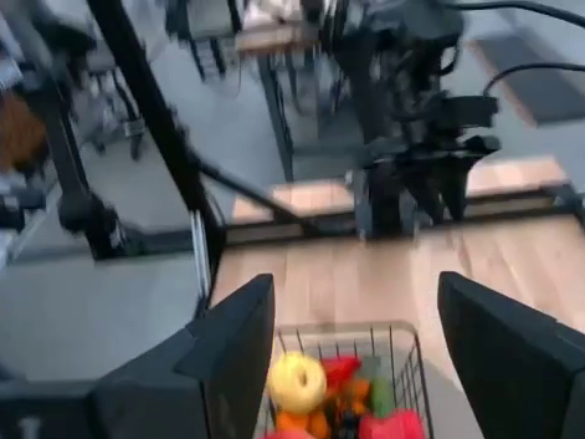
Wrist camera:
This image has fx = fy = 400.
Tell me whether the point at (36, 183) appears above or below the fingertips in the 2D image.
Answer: The point at (36, 183) appears above the fingertips in the 2D image.
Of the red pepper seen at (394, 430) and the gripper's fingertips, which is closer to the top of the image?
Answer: The gripper's fingertips are nearer the top of the image than the red pepper seen at (394, 430).
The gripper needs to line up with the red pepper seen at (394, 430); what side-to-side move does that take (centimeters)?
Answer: 7.3 cm to the right or so.
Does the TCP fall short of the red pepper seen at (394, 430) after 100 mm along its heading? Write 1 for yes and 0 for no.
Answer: 1
